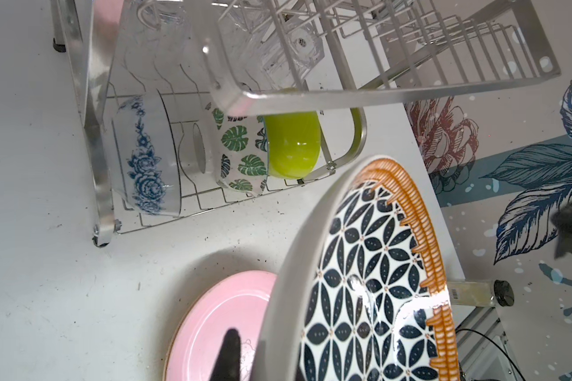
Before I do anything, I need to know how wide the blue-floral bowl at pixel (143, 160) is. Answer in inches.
1.9 inches

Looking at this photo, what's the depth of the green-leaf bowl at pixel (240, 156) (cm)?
29.6 centimetres

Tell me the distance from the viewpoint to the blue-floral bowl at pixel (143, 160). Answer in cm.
24.1 centimetres

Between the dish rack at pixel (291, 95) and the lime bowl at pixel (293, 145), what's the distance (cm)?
26.1 centimetres

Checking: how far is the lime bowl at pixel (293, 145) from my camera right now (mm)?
341 millimetres

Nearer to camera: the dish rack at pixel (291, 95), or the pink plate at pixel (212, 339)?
The dish rack

